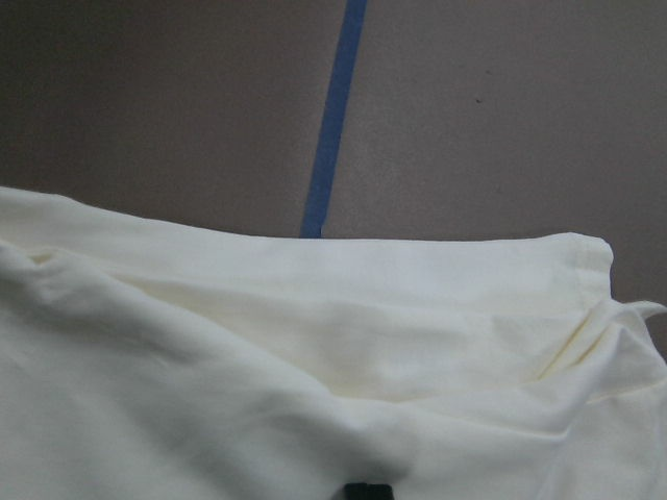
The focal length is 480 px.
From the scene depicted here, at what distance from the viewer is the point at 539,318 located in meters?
0.22

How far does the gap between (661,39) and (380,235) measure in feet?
0.83

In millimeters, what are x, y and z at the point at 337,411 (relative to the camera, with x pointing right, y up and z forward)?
(1, -52, 158)

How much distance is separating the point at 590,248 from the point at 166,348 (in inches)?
8.11

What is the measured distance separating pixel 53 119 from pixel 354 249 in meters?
0.13

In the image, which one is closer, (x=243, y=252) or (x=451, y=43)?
(x=243, y=252)

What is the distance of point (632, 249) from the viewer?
0.851ft

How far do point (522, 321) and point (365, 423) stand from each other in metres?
0.10

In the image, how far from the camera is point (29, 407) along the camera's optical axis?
0.493 feet

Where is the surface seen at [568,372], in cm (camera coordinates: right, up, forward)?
(9.9, -5.1, 20.4)

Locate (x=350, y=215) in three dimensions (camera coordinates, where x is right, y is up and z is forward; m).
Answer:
(0.007, 0.017, 0.212)

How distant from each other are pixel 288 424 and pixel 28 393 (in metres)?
0.08

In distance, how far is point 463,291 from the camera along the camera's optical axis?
8.54 inches

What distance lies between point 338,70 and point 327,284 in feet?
0.34

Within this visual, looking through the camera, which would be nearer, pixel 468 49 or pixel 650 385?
pixel 650 385

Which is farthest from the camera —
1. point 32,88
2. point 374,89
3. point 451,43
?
point 451,43

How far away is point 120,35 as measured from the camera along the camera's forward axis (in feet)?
0.66

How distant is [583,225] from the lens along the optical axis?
0.25m

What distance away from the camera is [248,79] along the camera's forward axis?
0.699ft

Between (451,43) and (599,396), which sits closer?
(599,396)

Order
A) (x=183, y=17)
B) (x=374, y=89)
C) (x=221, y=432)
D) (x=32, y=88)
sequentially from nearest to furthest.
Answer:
(x=221, y=432), (x=32, y=88), (x=183, y=17), (x=374, y=89)

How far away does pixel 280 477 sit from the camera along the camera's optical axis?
155 millimetres

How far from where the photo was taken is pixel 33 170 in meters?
0.18
